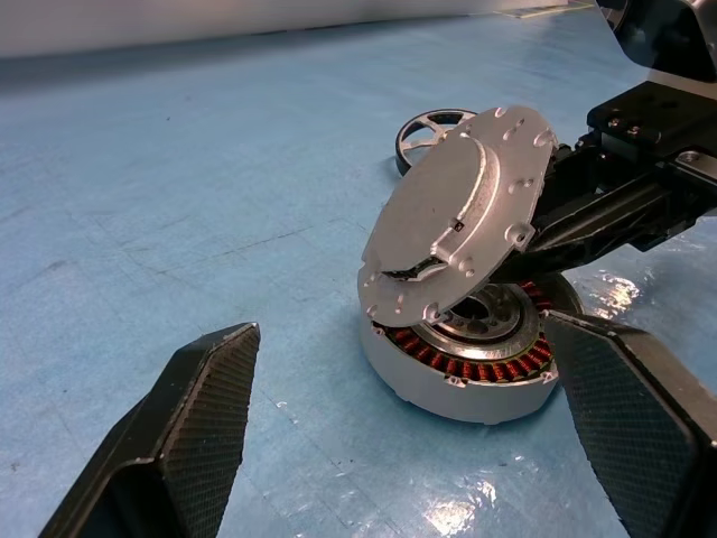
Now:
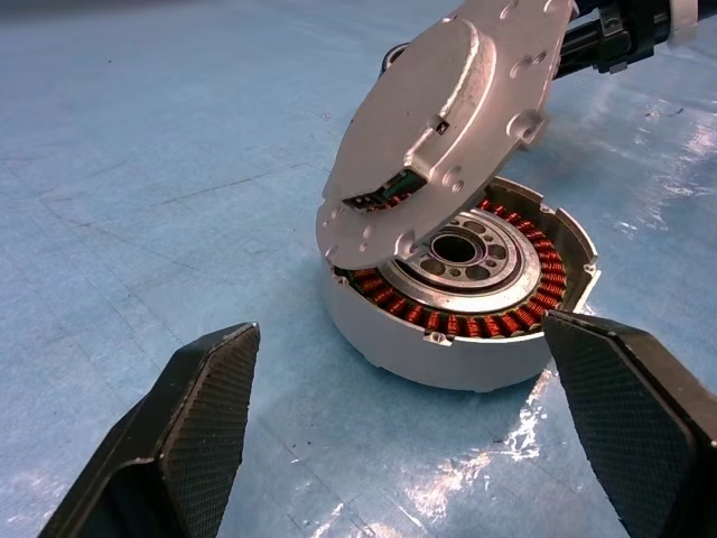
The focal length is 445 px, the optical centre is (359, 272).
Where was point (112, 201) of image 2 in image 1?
[181, 251]
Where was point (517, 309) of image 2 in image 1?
[518, 358]
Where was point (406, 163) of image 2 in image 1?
[432, 252]
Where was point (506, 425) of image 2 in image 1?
[510, 452]
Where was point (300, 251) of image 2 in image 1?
[339, 299]
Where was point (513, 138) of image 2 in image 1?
[509, 242]
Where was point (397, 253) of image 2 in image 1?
[425, 318]
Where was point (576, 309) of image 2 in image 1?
hidden
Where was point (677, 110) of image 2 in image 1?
hidden
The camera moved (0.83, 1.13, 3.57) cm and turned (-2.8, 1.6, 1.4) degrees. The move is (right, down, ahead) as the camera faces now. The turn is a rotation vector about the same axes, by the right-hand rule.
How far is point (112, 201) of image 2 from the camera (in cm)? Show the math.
Same point in image 1: (181, 251)
Lens distortion: small
With the camera's turn undone = (181, 251) rotated by (2.8, -1.6, -1.4) degrees = (165, 233)
Shift in x = 165 - 112 = 53 px
Pixels from centre = 165 - 359 = -194 px
Depth = (focal length * move right - pixels from centre * move ahead) / shift = (445 * 0.83 - (-194) * 3.57) / 53 = (369.35 - (-692.58)) / 53 = 1061.93 / 53 = 20.0 cm
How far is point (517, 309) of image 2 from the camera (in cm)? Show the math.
Same point in image 1: (518, 358)
Lens distortion: small
With the camera's turn undone = (518, 358) rotated by (2.8, -1.6, -1.4) degrees = (505, 331)
Shift in y = 331 - 309 = 22 px
Pixels from centre = 331 - 272 = 59 px
Depth = (focal length * move down - pixels from centre * move ahead) / shift = (445 * 1.13 - 59 * 3.57) / 22 = (502.85 - 210.63) / 22 = 292.22 / 22 = 13.3 cm
